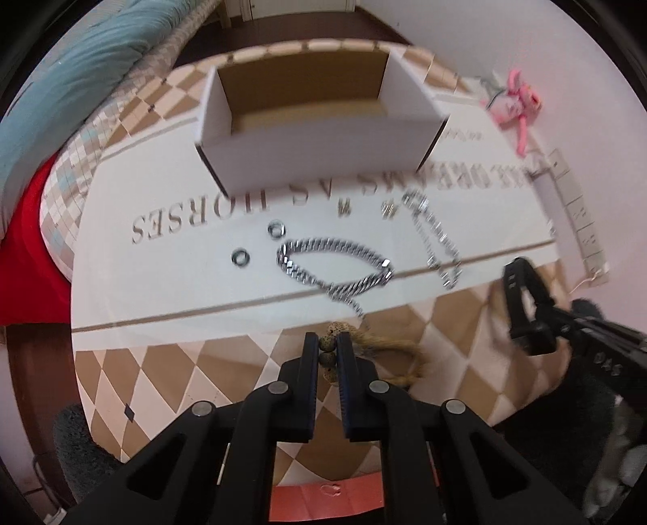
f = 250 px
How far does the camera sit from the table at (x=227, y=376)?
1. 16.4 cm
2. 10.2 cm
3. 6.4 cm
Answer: 1.
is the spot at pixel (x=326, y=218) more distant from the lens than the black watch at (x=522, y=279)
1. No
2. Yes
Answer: 2.
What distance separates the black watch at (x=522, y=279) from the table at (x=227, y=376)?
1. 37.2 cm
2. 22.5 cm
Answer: 2.
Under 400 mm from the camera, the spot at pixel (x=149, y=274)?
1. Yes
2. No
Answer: 1.
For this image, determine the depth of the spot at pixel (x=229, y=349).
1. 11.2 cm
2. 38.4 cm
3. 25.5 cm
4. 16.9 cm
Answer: 4.
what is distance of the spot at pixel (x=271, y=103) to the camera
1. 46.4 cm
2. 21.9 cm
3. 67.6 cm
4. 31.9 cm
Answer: 2.
